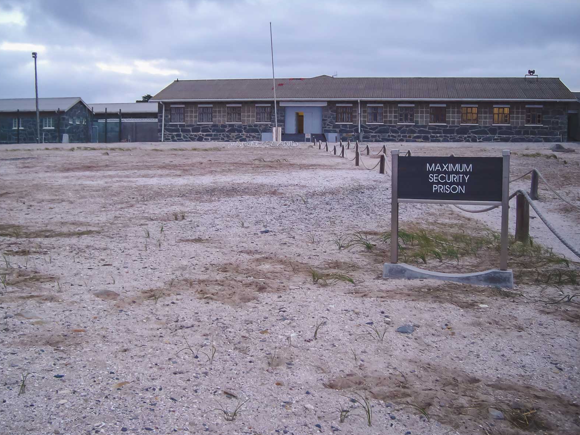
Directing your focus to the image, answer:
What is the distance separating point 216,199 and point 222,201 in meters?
0.27

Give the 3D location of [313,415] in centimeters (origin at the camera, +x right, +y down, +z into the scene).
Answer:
(13, 112, 315)

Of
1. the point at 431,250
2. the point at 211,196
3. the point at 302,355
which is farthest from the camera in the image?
the point at 211,196

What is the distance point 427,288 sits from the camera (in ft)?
17.3

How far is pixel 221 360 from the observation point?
3.73 metres

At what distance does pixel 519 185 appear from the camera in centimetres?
1339

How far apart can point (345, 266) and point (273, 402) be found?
2.87m

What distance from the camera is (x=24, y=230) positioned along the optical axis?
23.8 feet

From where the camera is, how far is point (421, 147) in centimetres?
2683

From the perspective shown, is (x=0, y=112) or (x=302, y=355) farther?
(x=0, y=112)

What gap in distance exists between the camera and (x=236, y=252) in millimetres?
6444

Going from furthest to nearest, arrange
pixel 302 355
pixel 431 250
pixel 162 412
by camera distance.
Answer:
pixel 431 250
pixel 302 355
pixel 162 412

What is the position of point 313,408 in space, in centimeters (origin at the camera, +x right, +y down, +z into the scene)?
(13, 110, 322)

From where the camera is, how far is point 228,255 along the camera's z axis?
6.28 m

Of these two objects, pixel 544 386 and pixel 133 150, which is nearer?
pixel 544 386

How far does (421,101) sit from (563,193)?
24.2 meters

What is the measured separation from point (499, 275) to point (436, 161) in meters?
1.25

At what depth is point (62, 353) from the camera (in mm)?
3668

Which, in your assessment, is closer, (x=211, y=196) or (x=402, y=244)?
(x=402, y=244)

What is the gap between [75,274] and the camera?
5.37 meters

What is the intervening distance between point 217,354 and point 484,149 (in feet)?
72.8

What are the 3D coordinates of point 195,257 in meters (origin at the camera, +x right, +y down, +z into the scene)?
(-1.04, 0.44, 6.14)

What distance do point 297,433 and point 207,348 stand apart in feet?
3.73
